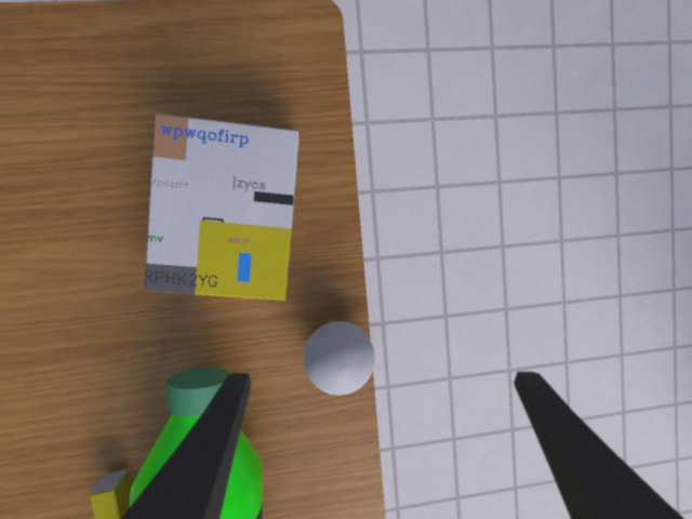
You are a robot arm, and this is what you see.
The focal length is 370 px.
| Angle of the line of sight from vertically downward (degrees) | 8° |
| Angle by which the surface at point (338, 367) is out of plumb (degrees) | 82° |
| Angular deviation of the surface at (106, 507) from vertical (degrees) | 90° |
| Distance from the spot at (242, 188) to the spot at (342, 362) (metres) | 0.102 m |
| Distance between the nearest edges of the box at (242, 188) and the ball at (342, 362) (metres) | 0.025 m |
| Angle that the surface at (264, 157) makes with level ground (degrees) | 0° |
